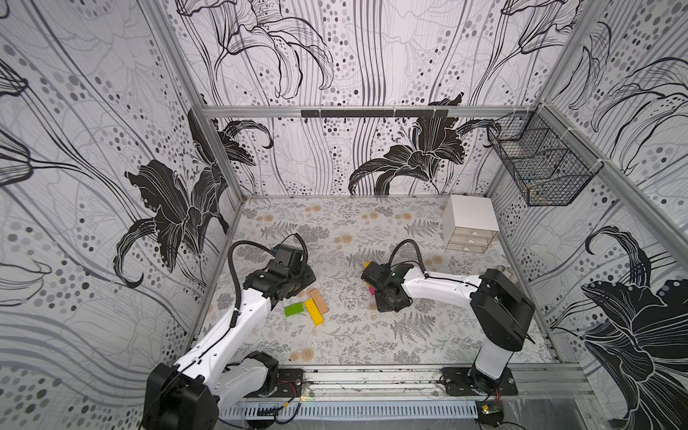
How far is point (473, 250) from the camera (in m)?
1.015
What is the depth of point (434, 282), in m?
0.564
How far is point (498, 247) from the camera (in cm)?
105.7
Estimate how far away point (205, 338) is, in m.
0.453
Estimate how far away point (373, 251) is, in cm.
104.7
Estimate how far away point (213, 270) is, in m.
1.059
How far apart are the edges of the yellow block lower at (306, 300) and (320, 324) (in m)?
0.094
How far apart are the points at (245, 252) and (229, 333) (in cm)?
62.3
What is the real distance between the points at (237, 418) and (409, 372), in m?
0.492
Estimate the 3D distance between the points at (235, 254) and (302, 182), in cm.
42.9
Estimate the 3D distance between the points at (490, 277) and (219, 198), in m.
1.047
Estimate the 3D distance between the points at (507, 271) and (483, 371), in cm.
43.6
